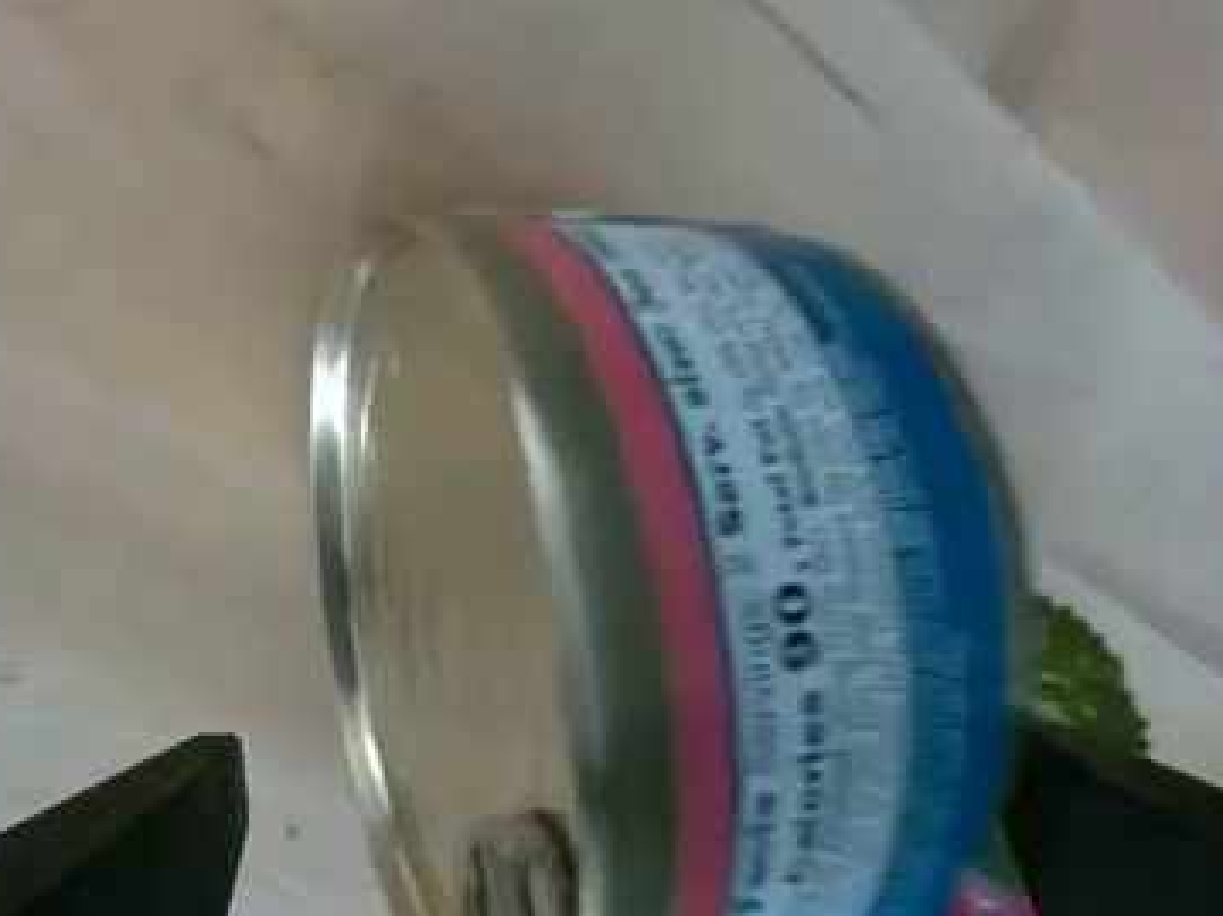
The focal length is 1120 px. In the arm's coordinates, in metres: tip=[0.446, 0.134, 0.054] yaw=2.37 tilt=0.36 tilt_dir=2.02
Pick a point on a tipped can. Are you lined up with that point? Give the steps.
Tipped can: at (652, 628)
Where the gripper would land: (653, 788)
Offset right in the image ~ -0.011 m
Offset up in the image ~ 0.030 m
Image right, in the arm's axes = (cos(yaw), sin(yaw)) = (cos(2.37), sin(2.37)) = (-0.717, 0.697)
Image up, in the arm's axes = (-sin(yaw), cos(yaw)) = (-0.697, -0.717)
Move = offset right * image right + offset up * image up = -0.011 * (-0.717, 0.697) + 0.030 * (-0.697, -0.717) = (-0.013, -0.029) m
Goal = tip + move = (0.446, 0.134) + (-0.013, -0.029) = (0.433, 0.105) m
Distance to move = sqrt((-0.013)**2 + (-0.029)**2) = 0.032 m
Lined up (within 0.02 m)? 0.032 >= 0.02, so no
